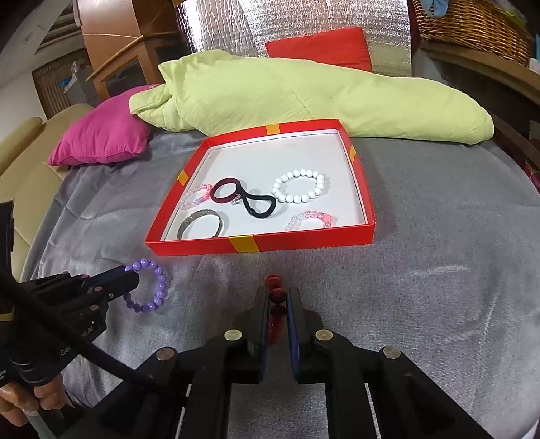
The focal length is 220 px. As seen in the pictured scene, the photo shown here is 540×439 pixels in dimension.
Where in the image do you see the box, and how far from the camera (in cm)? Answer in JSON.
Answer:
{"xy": [307, 239], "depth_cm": 20.6}

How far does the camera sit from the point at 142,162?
540 mm

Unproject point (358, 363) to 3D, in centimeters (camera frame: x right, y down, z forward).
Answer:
(2.8, 4.5, 5.4)

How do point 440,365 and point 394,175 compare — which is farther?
point 394,175

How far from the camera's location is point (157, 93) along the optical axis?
44.3cm

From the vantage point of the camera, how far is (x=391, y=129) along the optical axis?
0.33 metres

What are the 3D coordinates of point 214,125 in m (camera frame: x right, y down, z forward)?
(-0.120, -0.202, 0.433)

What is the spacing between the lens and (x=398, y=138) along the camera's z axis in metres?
0.35

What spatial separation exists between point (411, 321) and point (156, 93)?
2.142ft

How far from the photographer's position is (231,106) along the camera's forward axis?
15.76 inches

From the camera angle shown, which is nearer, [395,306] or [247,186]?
[395,306]

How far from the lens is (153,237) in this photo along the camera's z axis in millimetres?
261

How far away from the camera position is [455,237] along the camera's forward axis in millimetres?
183

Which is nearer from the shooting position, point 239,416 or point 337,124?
point 239,416

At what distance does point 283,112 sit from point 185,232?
11.32 inches

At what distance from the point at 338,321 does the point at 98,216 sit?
0.51 m

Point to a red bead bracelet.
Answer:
(274, 287)

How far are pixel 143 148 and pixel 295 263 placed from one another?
512mm

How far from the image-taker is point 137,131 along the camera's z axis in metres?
0.48
